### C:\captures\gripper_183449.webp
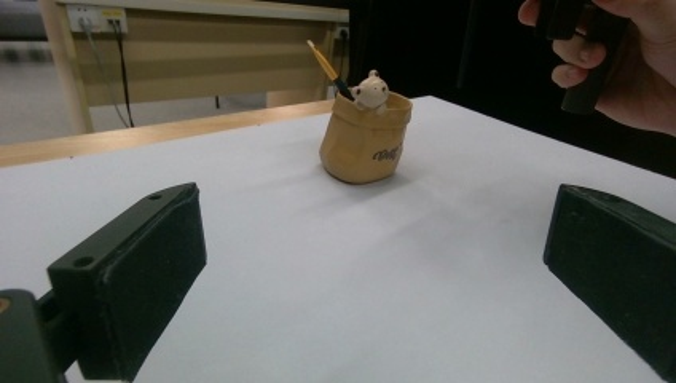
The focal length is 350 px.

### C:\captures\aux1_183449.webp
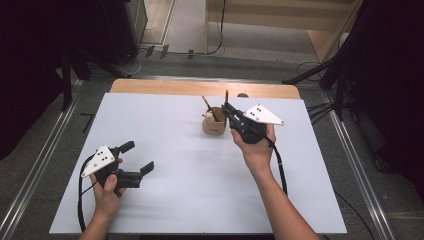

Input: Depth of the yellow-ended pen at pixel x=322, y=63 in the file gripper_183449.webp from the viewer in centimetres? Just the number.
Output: 31.7
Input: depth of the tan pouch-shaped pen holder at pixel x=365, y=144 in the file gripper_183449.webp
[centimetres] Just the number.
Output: 32.1
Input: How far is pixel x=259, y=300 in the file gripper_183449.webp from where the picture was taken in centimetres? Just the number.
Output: 20.6
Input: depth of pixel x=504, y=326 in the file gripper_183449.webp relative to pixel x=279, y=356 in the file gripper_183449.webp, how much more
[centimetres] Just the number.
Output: 3.8
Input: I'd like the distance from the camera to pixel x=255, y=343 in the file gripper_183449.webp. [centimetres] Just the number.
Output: 18.3
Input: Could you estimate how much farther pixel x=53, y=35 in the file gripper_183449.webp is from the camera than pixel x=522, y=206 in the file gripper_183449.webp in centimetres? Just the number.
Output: 98.4
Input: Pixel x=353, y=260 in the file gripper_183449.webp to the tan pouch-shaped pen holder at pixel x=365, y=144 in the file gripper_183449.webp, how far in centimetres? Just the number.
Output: 11.9
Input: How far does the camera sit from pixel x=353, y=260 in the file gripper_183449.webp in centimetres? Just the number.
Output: 24.9
